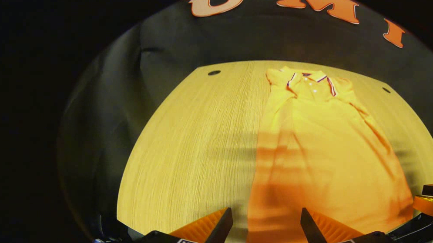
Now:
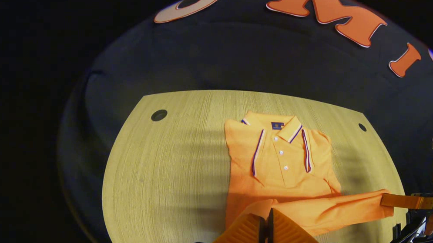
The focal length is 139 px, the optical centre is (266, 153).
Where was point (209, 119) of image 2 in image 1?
[254, 72]
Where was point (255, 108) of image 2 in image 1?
[289, 68]
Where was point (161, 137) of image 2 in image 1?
[217, 79]
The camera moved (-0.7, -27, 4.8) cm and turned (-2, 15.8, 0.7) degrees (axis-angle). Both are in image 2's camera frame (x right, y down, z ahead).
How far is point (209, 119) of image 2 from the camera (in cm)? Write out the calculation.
Match in image 1: (254, 72)
Lens distortion: too large to triangulate
Depth by eye ~ 36.9 cm
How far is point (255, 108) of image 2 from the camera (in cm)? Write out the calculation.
Match in image 1: (289, 68)
Lens distortion: too large to triangulate
Depth by eye ~ 43.9 cm
